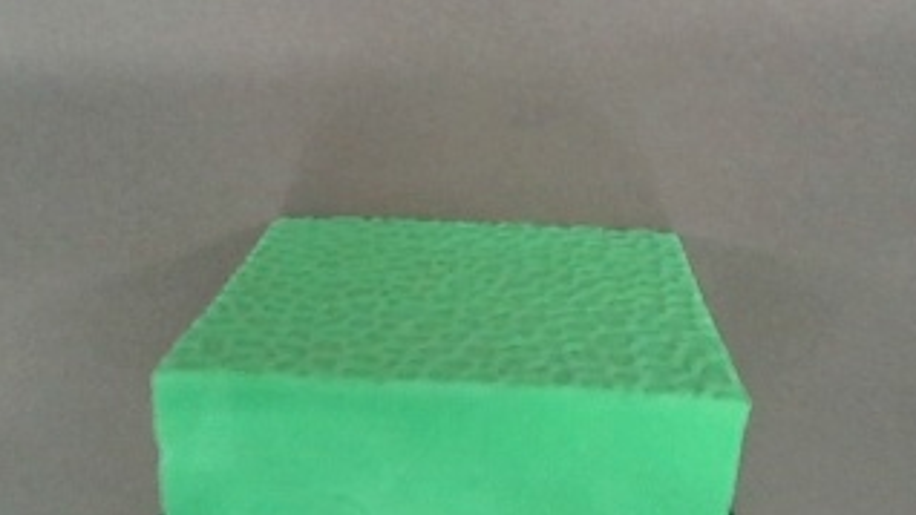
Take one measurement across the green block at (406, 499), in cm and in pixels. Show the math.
Physical size ≈ 5.8 cm
Opposite edges: (162, 499), (730, 499)
Apparent size = 730 − 162 = 568 px
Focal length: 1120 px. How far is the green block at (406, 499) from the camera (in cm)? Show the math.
Distance = focal length × physical size ÷ apparent size = 1120 × 5.8 ÷ 568 = 11.4 cm
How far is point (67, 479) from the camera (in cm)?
17.3
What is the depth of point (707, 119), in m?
0.16
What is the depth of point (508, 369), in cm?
11.5
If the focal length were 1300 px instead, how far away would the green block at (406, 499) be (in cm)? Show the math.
Distance = focal length × physical size ÷ apparent size = 1300 × 5.8 ÷ 568 = 13.3 cm
